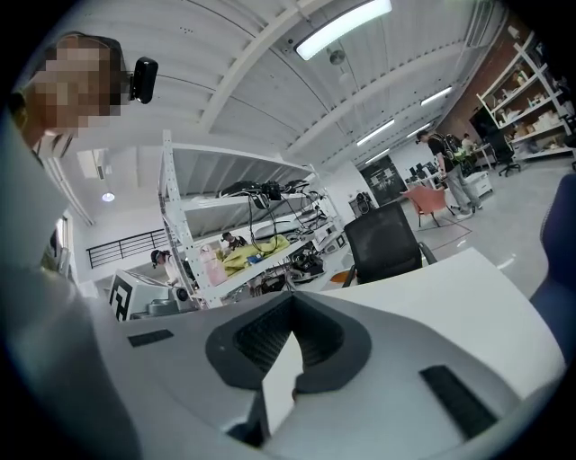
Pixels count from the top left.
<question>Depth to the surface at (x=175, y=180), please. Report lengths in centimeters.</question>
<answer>From the lens, the surface at (x=175, y=180) is about 54.9cm away.</answer>
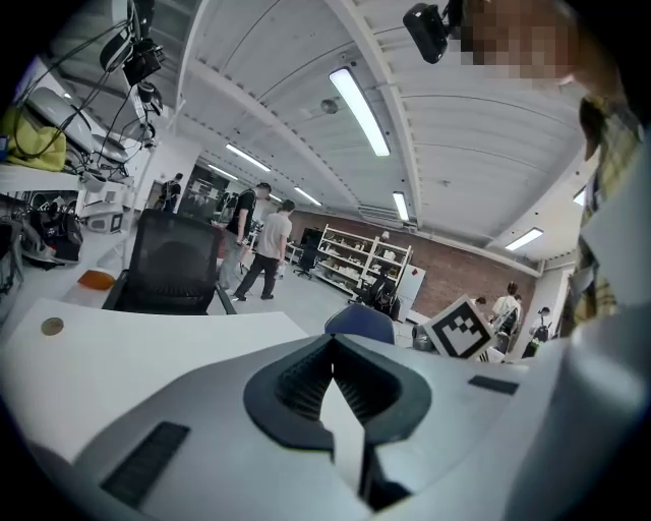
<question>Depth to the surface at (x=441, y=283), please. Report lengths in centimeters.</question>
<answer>From the lens, the surface at (x=441, y=283) is about 371.0cm away.</answer>
